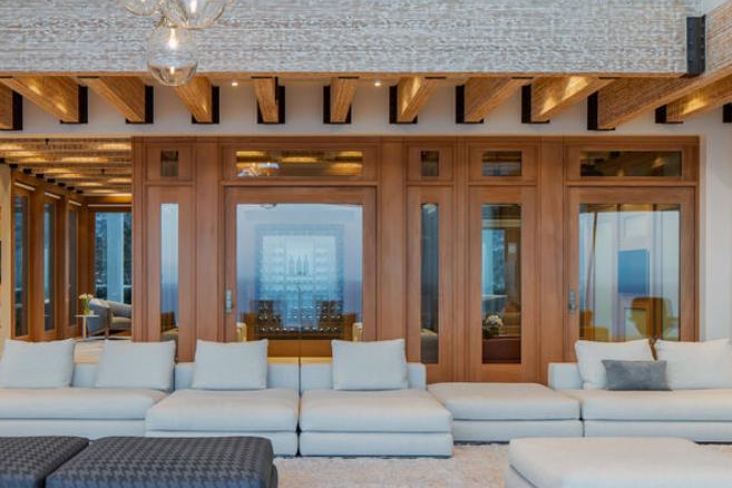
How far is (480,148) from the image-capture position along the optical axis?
32.3 feet

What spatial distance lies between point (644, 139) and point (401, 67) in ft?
13.1

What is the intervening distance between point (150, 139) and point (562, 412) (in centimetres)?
494

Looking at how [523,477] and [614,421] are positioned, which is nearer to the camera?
[523,477]

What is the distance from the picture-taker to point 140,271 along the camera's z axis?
947 centimetres

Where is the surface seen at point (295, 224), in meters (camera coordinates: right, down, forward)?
(-0.73, -0.20, 9.68)

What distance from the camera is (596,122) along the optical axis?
954 centimetres

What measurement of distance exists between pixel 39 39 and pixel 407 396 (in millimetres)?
3816

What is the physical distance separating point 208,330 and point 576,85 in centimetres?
434

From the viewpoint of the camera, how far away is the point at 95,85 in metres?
7.69

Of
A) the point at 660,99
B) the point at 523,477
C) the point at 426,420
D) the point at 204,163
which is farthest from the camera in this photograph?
the point at 204,163

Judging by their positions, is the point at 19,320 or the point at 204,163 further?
the point at 19,320

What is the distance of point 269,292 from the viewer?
966 cm

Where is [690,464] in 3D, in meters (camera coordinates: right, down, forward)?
(1.62, 1.10, 4.87)

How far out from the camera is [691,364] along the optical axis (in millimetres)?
7831

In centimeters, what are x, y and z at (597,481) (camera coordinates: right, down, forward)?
(112, 115, 467)

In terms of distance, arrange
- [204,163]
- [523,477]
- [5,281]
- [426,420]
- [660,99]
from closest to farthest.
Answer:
[523,477]
[426,420]
[660,99]
[204,163]
[5,281]

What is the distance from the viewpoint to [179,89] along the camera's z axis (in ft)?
25.8

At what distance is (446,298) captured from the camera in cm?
977

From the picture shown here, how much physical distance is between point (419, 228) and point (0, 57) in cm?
463

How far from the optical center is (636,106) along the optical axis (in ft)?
27.5

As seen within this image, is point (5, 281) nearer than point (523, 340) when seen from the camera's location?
No

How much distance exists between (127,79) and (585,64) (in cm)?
404
